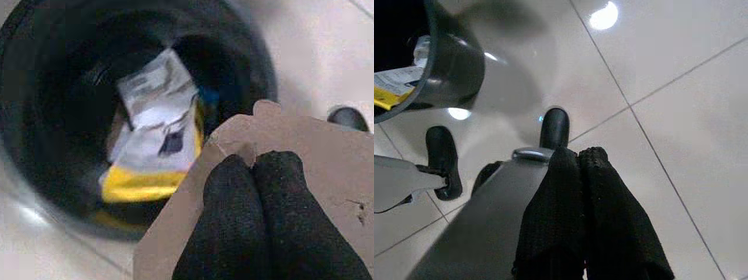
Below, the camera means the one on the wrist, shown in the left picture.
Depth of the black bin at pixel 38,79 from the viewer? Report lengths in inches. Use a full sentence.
In camera coordinates, the black bin at pixel 38,79 has a depth of 16.2 in.
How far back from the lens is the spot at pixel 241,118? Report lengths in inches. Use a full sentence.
The distance between the camera and the spot at pixel 241,118 comes out to 4.9 in.
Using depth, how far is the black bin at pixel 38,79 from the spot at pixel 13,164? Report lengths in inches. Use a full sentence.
The black bin at pixel 38,79 and the spot at pixel 13,164 sit about 3.8 in from each other.
